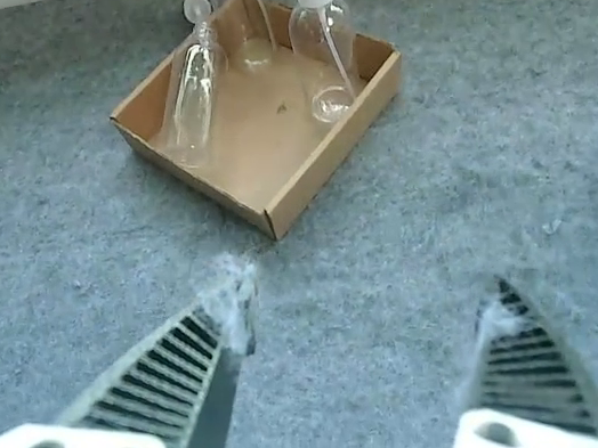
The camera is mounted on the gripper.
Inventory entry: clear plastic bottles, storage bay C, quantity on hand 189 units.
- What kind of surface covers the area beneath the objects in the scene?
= The area is covered by a bluish-grey, fibrous surface resembling carpet or felt.
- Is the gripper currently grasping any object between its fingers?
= No, the gripper's fingers are open with no object grasped between them.
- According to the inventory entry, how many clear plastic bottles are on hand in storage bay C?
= The inventory entry lists 189 units on hand.
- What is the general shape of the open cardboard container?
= The open cardboard container is rectangular.
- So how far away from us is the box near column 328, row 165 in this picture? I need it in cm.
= 34.2
